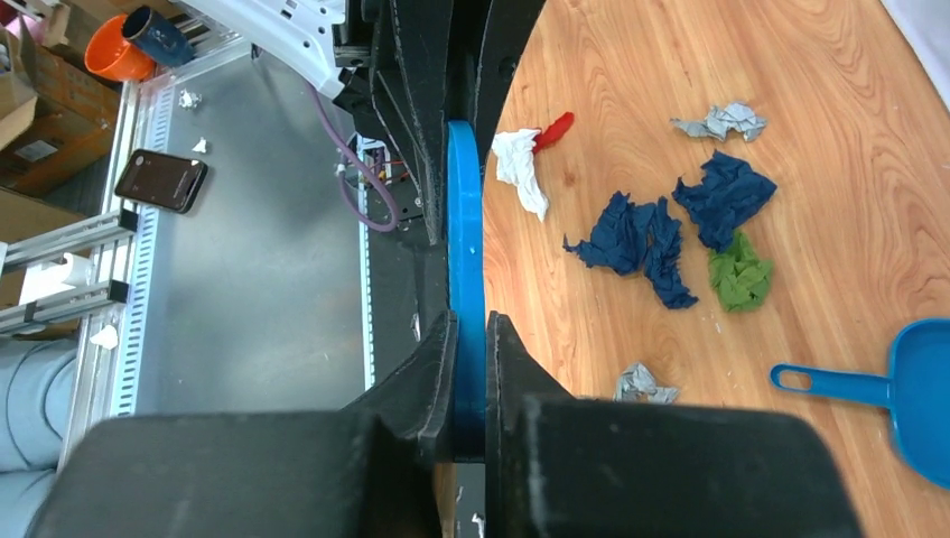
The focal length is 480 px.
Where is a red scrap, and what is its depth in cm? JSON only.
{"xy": [546, 139], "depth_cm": 51.1}
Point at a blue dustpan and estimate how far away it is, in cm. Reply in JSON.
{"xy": [909, 391], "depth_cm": 34.3}
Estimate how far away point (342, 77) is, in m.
0.415
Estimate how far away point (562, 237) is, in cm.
47.9
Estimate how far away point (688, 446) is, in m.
0.033
